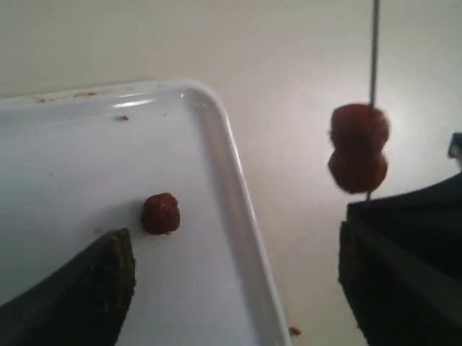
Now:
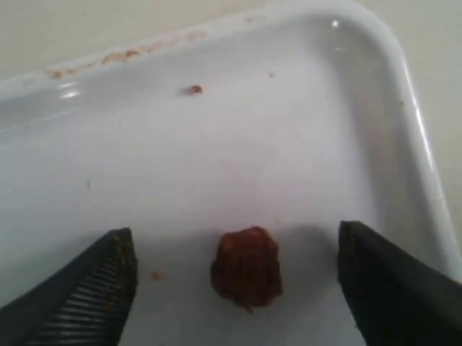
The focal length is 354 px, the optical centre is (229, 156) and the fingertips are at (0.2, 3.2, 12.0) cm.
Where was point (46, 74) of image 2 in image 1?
[34, 99]
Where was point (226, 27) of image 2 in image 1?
[146, 87]
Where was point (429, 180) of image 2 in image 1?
[238, 167]
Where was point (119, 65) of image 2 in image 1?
[83, 99]
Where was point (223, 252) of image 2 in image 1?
[151, 205]
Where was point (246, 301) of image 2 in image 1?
[166, 229]
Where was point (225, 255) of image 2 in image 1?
[154, 206]
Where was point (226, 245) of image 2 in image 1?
[152, 202]
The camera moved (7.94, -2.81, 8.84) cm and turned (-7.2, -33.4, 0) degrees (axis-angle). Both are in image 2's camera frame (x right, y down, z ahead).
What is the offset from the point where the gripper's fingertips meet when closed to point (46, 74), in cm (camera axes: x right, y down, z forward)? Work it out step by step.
In image 1: (34, 99)
Lens distortion: small
Corrected for the turn = (34, 99) rotated by (7.2, 33.4, 0) degrees = (256, 61)
Shift in x = 256 − 46 = 210 px
Pixels from centre = 256 − 229 = 27 px
Depth = (focal length × move right − pixels from centre × move ahead) / shift = (354 × 7.94 − 27 × 8.84) / 210 = (2810.76 − 238.68) / 210 = 2572.08 / 210 = 12.2 cm
Right of the camera = (x − centre x) × depth / focal length = (46 − 229) × 12.2 / 354 = -6.3 cm
Down from the camera = (y − centre y) × depth / focal length = (74 − 156) × 12.2 / 354 = -2.8 cm
From the fingertips = (right, down, depth) − fingertips = (-6.3, -2.8, 12.2) − (0.2, 3.2, 12.0) = (-6.5, -6.0, 0.2) cm
Between the fingers? no
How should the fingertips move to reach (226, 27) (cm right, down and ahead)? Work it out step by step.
In image 1: (146, 87)
Lens distortion: small
Corrected for the turn = (146, 87) rotated by (7.2, 33.4, 0) degrees = (360, 35)
Shift in x = 360 − 226 = 134 px
Pixels from centre = 360 − 229 = 131 px
Depth = (focal length × move right − pixels from centre × move ahead) / shift = (354 × 7.94 − 131 × 8.84) / 134 = (2810.76 − 1158.04) / 134 = 1652.72 / 134 = 12.3 cm
Right of the camera = (x − centre x) × depth / focal length = (226 − 229) × 12.3 / 354 = -0.1 cm
Down from the camera = (y − centre y) × depth / focal length = (27 − 156) × 12.3 / 354 = -4.5 cm
From the fingertips = (right, down, depth) − fingertips = (-0.1, -4.5, 12.3) − (0.2, 3.2, 12.0) = (-0.3, -7.7, 0.3) cm
Between the fingers? no
